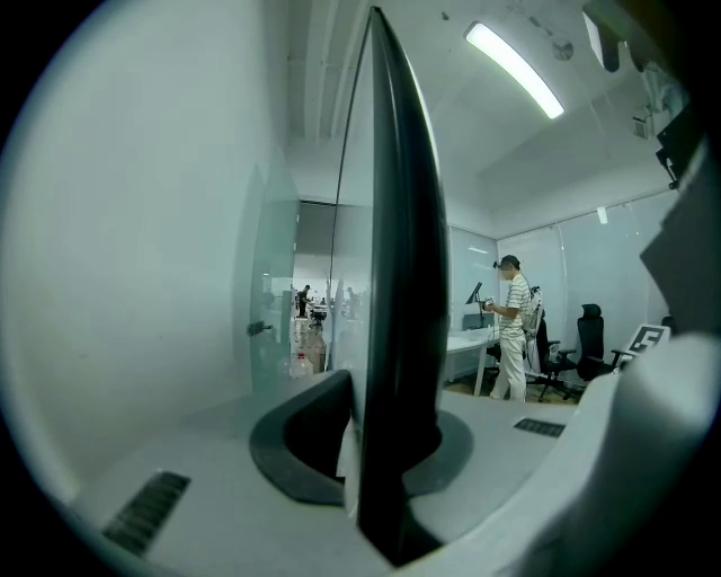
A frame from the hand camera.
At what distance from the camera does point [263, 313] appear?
approx. 113.3 cm
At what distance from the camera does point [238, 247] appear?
approx. 84.6 cm
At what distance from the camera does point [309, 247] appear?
approx. 194.1 cm
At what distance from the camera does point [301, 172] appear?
approx. 179.1 cm
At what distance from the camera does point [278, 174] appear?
approx. 121.7 cm
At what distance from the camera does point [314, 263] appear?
approx. 195.3 cm
